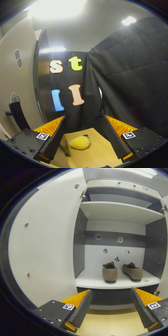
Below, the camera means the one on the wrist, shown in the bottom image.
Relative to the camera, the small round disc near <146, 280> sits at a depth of 28 centimetres.
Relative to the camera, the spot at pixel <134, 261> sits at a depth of 48 centimetres.
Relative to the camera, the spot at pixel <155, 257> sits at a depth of 31 centimetres.
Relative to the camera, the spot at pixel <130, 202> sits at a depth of 36 centimetres.
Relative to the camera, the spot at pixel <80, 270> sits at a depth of 49 centimetres.
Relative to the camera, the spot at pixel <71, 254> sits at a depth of 34 centimetres.
